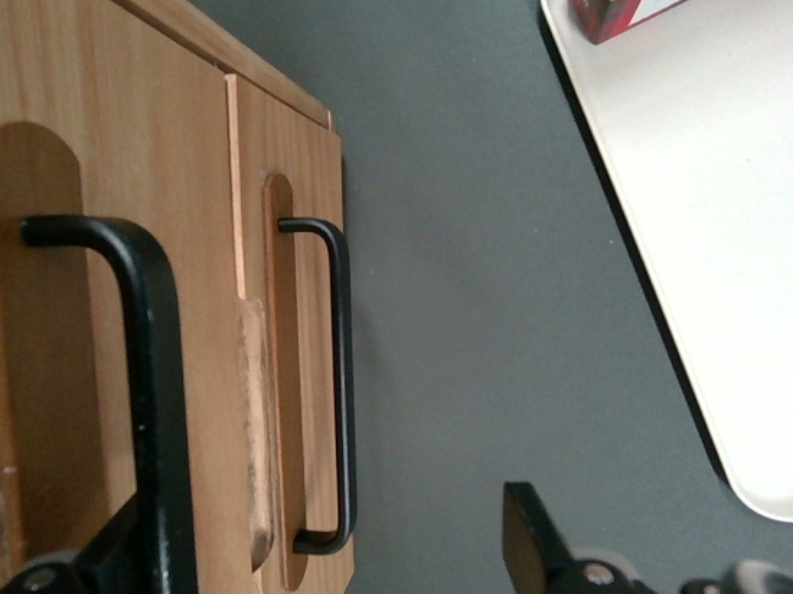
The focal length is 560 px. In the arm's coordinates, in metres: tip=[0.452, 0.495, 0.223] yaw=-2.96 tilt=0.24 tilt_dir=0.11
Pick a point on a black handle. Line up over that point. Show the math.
Black handle: pixel (312, 542)
Spot straight below the gripper: (437, 340)
Gap right in the picture: about -0.047 m
Gap up in the picture: about -0.081 m
Picture right, in the arm's axes = (cos(yaw), sin(yaw)) = (cos(-2.96), sin(-2.96)) = (-0.984, -0.181)
Picture up, in the arm's axes = (-sin(yaw), cos(yaw)) = (0.181, -0.984)
Move = gap right * picture right + gap up * picture up = -0.047 * (-0.984, -0.181) + (-0.081) * (0.181, -0.984) = (0.032, 0.088) m
Goal = tip + move = (0.452, 0.495) + (0.032, 0.088) = (0.484, 0.583) m
Length of the move = sqrt(0.032^2 + 0.088^2) = 0.094 m
Lined up already (within 0.02 m)? 0.094 >= 0.02, so no
